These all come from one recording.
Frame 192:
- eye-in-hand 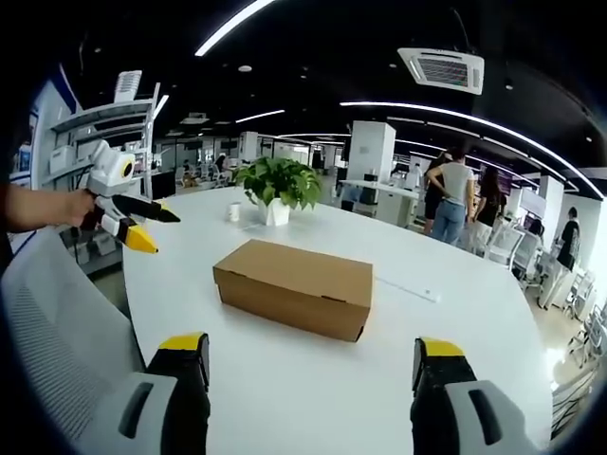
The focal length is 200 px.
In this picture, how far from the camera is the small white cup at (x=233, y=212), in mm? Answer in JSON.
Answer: {"value_mm": 865}
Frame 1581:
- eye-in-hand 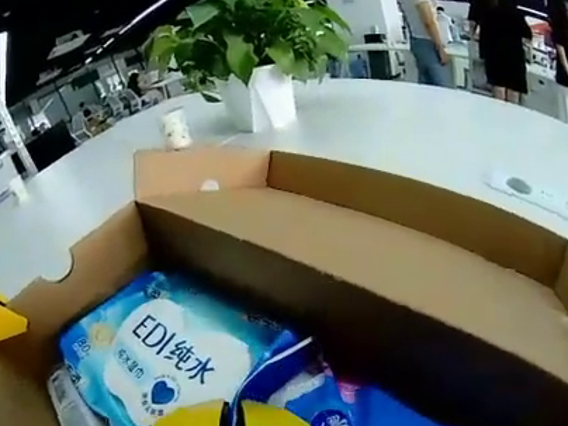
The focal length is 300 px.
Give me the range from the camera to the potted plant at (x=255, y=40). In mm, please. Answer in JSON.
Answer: {"value_mm": 446}
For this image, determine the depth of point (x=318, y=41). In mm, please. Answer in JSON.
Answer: {"value_mm": 452}
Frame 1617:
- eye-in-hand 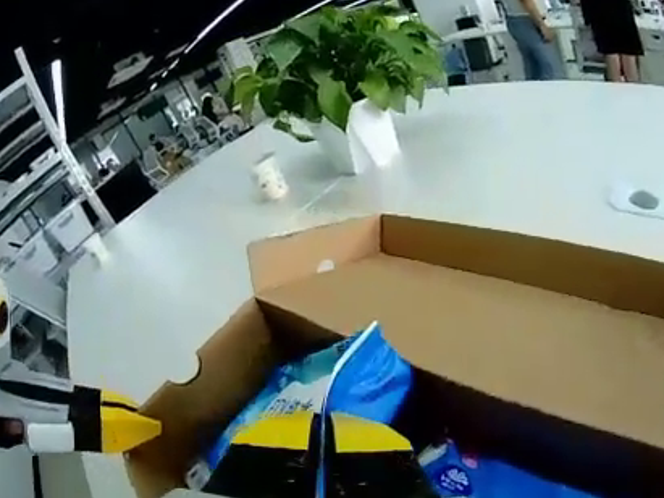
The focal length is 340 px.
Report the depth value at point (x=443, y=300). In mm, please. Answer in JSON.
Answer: {"value_mm": 225}
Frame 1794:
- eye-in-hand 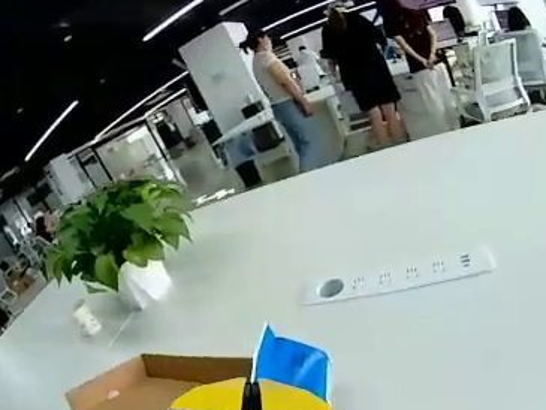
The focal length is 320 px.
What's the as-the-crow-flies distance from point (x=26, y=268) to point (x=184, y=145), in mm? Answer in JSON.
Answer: {"value_mm": 3982}
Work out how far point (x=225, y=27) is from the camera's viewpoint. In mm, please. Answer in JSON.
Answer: {"value_mm": 4912}
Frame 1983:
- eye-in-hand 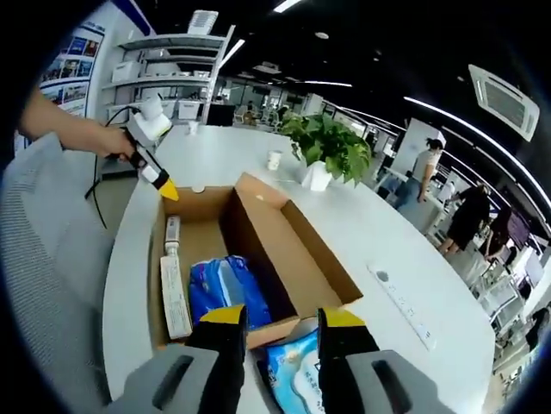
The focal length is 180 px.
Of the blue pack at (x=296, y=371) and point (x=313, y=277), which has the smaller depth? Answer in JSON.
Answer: {"value": "blue pack at (x=296, y=371)"}
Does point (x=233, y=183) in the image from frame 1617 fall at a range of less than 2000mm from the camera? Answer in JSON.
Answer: {"value": true}
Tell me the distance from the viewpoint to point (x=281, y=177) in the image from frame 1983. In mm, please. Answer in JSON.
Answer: {"value_mm": 741}
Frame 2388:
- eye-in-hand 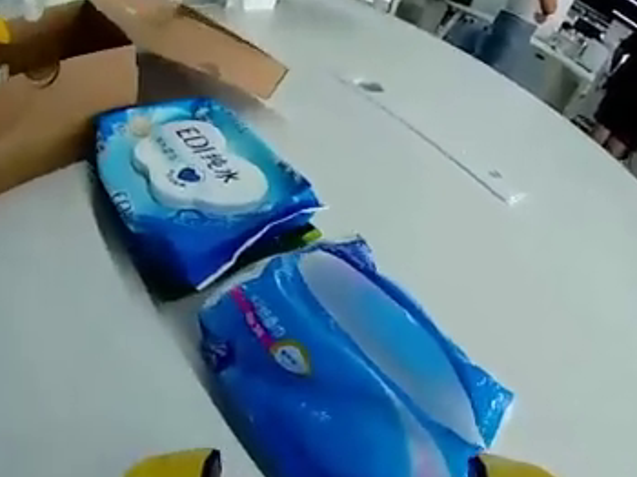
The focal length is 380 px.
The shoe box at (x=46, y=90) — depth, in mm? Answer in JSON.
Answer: {"value_mm": 217}
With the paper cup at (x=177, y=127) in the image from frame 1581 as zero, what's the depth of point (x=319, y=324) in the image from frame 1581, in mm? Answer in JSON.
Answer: {"value_mm": -458}
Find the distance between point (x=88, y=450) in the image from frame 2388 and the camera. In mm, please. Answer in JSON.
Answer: {"value_mm": 138}
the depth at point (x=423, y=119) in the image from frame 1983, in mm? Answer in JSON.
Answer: {"value_mm": 3391}
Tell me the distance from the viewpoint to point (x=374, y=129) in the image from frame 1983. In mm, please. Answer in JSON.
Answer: {"value_mm": 5094}
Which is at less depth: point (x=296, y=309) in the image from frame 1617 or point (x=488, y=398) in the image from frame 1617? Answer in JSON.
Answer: {"value": "point (x=488, y=398) in the image from frame 1617"}
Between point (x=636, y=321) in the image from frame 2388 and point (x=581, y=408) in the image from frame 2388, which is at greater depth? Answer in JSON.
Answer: {"value": "point (x=636, y=321) in the image from frame 2388"}
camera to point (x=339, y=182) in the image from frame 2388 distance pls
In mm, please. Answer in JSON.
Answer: {"value_mm": 325}
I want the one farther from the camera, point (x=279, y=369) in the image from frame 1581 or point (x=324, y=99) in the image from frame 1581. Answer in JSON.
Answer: {"value": "point (x=324, y=99) in the image from frame 1581"}
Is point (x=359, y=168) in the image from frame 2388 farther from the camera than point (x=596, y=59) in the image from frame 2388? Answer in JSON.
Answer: {"value": false}
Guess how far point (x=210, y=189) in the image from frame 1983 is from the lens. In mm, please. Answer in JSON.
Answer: {"value_mm": 347}
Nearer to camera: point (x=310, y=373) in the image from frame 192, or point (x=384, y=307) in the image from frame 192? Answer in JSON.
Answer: {"value": "point (x=310, y=373) in the image from frame 192"}
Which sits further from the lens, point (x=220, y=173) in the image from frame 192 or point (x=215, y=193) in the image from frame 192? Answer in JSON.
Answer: {"value": "point (x=220, y=173) in the image from frame 192"}
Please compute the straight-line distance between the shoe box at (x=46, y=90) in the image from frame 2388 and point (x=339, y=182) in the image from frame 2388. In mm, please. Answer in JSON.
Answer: {"value_mm": 253}
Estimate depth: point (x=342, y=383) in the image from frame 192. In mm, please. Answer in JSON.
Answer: {"value_mm": 251}
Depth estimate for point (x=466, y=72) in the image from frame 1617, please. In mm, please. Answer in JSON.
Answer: {"value_mm": 3420}
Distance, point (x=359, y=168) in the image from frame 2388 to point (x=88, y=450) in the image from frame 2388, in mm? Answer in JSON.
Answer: {"value_mm": 304}
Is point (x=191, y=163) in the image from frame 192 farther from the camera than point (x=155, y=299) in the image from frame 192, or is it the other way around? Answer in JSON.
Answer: {"value": "point (x=191, y=163) in the image from frame 192"}
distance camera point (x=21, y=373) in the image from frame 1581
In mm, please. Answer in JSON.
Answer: {"value_mm": 118}
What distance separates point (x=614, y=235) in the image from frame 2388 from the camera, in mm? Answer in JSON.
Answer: {"value_mm": 412}
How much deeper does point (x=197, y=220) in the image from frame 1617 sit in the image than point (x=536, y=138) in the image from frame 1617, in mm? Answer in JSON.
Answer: {"value_mm": 310}
